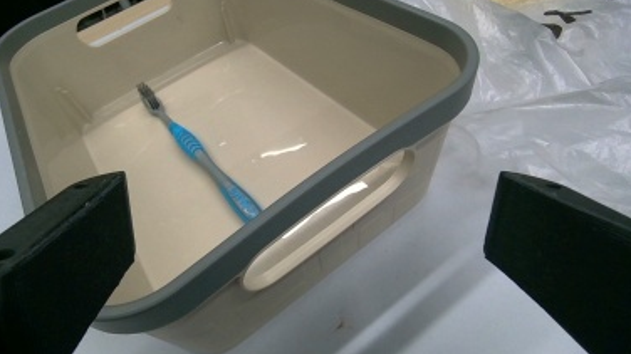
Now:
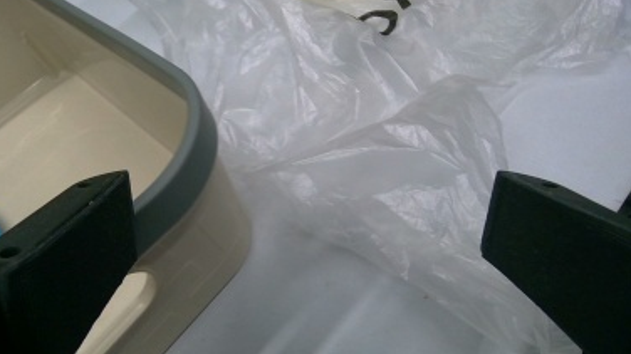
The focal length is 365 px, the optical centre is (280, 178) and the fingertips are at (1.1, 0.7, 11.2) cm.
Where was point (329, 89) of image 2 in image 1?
[511, 72]
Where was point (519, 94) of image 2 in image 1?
out of view
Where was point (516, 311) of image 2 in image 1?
out of view
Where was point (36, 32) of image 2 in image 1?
[232, 3]
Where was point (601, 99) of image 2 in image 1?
out of view
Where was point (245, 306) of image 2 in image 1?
[423, 231]
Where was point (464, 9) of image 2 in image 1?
[627, 29]
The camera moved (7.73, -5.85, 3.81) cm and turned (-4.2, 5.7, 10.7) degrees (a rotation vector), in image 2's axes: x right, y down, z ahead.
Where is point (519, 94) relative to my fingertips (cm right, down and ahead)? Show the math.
In image 1: out of view, so can't triangulate
Depth by eye ≈ 19.0 cm
Right of the camera ≈ 12.6 cm
Down from the camera ≈ -4.4 cm
Offset = (right, down, depth) − fingertips = (12.6, -4.4, 19.0) − (1.1, 0.7, 11.2) = (11.5, -5.1, 7.8) cm
Would the fingertips close on that exact spot? no
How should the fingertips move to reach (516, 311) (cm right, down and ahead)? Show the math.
In image 1: out of view, so can't triangulate
Depth by eye ≈ 13.2 cm
Right of the camera = (x − centre x) × depth / focal length = (516 − 280) × 13.2 / 365 = 8.5 cm
Down from the camera = (y − centre y) × depth / focal length = (311 − 178) × 13.2 / 365 = 4.8 cm
Offset = (right, down, depth) − fingertips = (8.5, 4.8, 13.2) − (1.1, 0.7, 11.2) = (7.4, 4.1, 2.0) cm
Would the fingertips close on that exact spot? no
